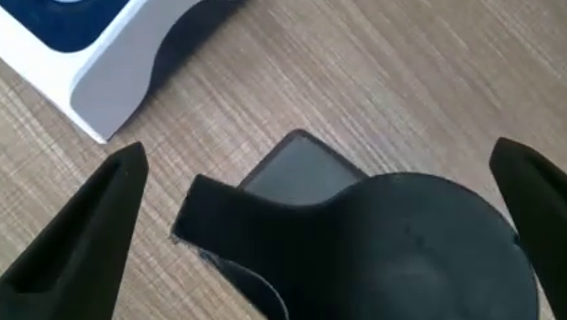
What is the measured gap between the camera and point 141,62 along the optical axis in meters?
0.154

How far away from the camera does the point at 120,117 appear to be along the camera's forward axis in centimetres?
17.1

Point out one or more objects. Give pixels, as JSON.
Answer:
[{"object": "black-capped dark bottle", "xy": [418, 289]}]

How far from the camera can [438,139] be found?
0.634ft

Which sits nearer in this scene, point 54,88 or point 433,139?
point 54,88

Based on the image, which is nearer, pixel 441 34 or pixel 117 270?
pixel 117 270

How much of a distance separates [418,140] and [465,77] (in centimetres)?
3.7

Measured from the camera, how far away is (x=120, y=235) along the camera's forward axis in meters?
0.100

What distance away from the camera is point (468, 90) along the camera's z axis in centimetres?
19.7

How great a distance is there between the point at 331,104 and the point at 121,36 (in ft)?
0.303

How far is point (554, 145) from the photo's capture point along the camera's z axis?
19.5 centimetres

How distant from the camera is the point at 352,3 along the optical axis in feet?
0.661

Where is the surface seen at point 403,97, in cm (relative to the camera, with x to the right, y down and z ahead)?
(5.3, -2.8, 19.5)

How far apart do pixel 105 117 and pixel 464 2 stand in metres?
0.165

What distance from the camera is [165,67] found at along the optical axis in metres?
0.191

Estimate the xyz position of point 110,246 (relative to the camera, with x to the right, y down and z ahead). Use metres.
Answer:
(-0.038, 0.019, 0.094)

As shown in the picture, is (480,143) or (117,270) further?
(480,143)

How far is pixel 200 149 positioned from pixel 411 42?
0.347ft
